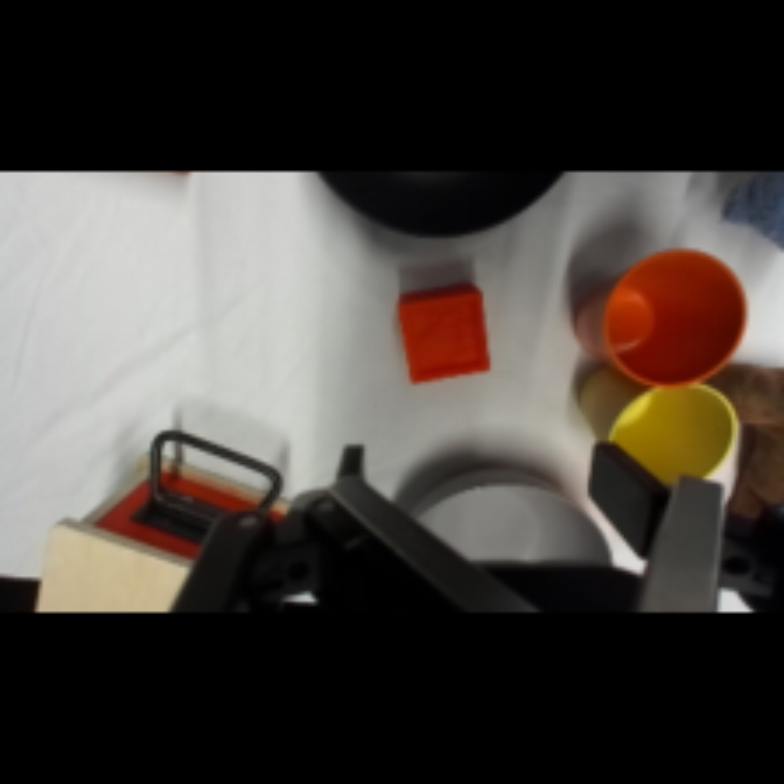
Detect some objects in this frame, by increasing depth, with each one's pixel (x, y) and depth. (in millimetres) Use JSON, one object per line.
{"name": "red square block", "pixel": [442, 330], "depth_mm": 288}
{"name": "black bowl", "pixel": [425, 204], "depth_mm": 290}
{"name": "brown cloth", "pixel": [757, 393], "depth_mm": 292}
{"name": "orange cup", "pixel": [677, 316], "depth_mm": 298}
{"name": "yellow cup", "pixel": [677, 432], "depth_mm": 316}
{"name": "gray bowl", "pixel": [491, 516], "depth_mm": 387}

